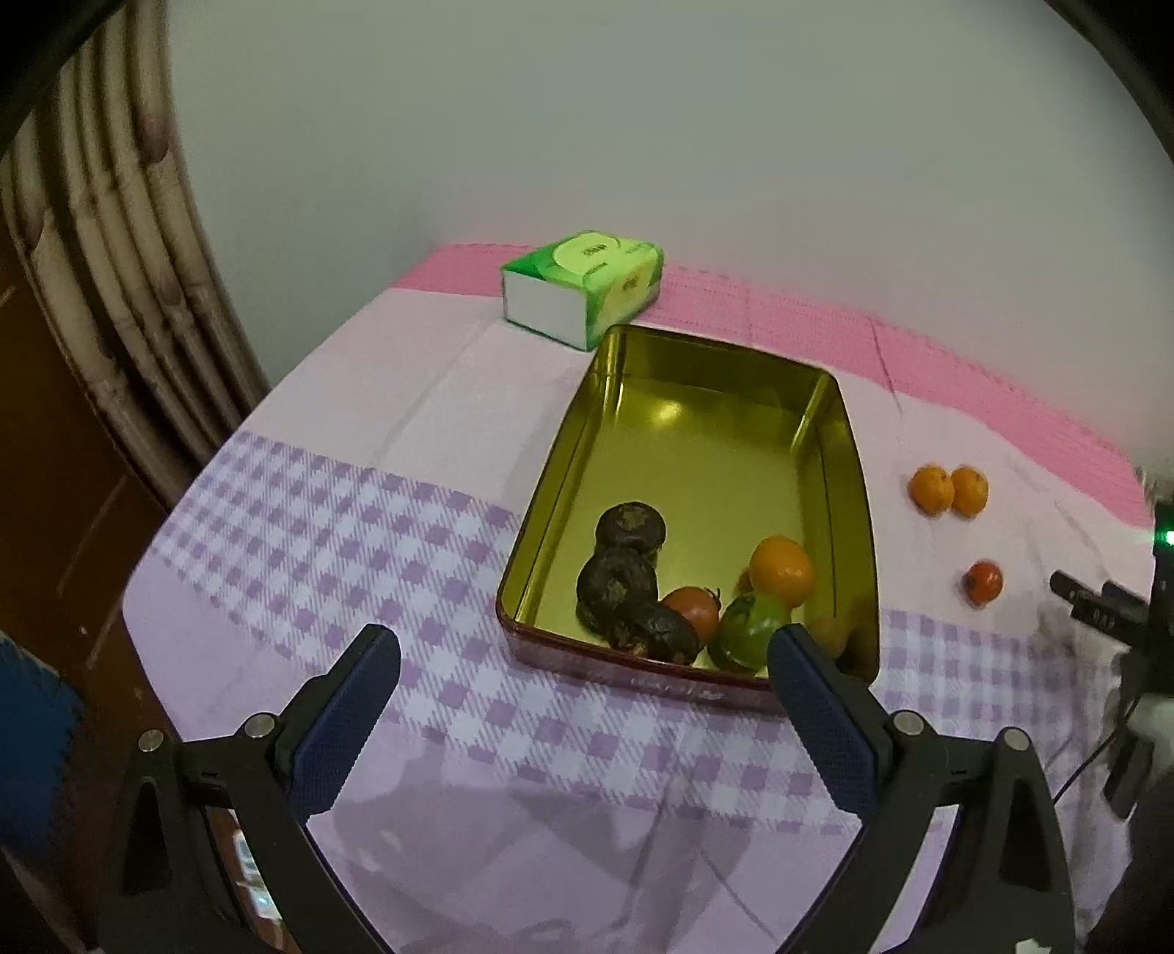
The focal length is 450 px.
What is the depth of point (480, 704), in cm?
20.0
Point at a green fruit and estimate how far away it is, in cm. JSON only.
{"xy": [752, 617], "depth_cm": 19.5}
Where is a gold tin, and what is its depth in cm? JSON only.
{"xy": [735, 439], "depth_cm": 31.1}
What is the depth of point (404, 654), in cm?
21.2
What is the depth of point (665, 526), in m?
0.244
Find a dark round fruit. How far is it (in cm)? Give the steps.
Location: (617, 574)
Endpoints: (578, 610), (647, 561)
Size in pixels = √((647 - 578)² + (610 - 561)²) = 85 px
Real size ≈ 4.2 cm
Distance from the camera = focal length × real size / size in pixels = 450 × 4.2 / 85 = 22.2 cm
